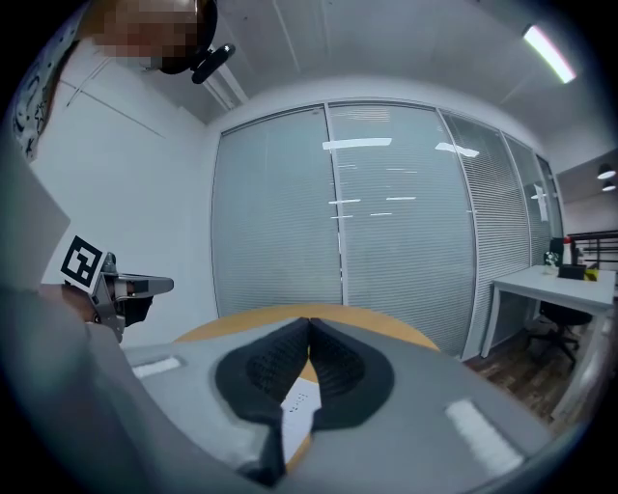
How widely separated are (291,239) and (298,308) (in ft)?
1.518

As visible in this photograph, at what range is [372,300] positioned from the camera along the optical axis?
2.990 feet

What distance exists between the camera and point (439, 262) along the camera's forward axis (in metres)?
0.835

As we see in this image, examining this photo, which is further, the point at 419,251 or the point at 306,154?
the point at 306,154

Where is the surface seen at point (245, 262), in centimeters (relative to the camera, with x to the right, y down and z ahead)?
(-50.2, 13.7, 106.7)

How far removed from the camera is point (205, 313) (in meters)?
1.066

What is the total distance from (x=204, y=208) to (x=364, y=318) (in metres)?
1.485

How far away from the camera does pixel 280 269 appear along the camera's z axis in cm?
102.0

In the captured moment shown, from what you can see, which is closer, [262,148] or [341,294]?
[341,294]

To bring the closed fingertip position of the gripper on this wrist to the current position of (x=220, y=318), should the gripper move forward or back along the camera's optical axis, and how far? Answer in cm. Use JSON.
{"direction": "forward", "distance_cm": 57.2}

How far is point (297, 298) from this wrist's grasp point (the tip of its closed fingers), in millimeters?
949

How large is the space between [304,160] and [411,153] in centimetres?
84.3

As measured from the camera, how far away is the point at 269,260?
103.5 cm

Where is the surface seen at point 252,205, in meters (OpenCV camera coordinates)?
(-0.454, -0.317, 1.073)

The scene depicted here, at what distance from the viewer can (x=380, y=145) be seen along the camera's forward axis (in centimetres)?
92.3

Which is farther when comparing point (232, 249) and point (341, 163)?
point (232, 249)

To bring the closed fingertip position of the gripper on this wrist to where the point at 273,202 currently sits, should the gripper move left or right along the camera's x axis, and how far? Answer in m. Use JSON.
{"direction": "left", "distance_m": 0.267}

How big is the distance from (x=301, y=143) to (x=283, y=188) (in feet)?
1.368

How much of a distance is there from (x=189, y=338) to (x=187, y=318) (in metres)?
0.778

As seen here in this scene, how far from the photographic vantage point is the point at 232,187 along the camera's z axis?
3.651 feet

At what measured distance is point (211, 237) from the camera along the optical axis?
1128mm

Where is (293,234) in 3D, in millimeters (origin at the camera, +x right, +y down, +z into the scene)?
(-122, -73, 1012)

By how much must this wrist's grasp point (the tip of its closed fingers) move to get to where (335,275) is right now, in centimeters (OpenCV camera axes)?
(17.6, 15.0, 85.1)

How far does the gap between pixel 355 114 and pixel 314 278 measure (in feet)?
4.577

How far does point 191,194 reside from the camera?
1.125 meters
